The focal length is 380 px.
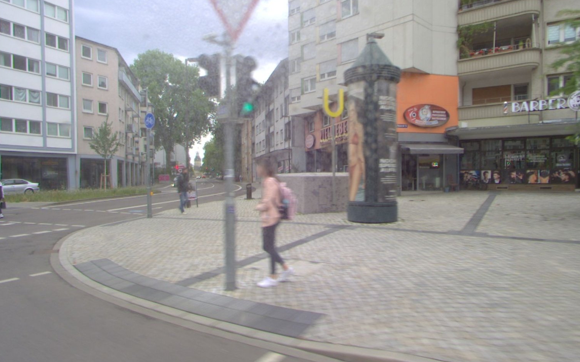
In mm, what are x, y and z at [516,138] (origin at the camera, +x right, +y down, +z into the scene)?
(13164, -2378, 21629)

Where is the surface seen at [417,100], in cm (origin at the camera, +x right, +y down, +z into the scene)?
(750, -454, 2191)

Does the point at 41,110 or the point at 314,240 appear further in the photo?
the point at 41,110

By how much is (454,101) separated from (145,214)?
1830 centimetres

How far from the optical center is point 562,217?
11.3m

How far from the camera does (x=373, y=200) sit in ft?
35.3

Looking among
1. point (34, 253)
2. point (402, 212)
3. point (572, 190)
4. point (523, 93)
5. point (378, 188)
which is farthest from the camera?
point (523, 93)

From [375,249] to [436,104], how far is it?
17139 mm

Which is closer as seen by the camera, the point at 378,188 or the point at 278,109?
the point at 378,188

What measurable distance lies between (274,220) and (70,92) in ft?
138

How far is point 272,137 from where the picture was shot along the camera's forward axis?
51070 millimetres

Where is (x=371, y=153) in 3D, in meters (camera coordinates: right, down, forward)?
(2.34, -0.77, 10.79)

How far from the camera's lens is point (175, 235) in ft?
33.0

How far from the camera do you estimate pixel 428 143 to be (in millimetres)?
22015

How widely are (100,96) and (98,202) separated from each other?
25212 millimetres

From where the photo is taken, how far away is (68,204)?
68.0ft

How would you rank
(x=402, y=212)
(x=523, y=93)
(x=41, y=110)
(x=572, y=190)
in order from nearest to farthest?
1. (x=402, y=212)
2. (x=572, y=190)
3. (x=523, y=93)
4. (x=41, y=110)

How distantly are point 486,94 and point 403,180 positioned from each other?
7473 millimetres

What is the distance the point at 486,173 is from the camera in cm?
2249

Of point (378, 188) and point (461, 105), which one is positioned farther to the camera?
point (461, 105)

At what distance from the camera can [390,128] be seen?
35.9ft

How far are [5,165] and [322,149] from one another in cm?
3101

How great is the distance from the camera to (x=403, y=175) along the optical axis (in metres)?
26.6
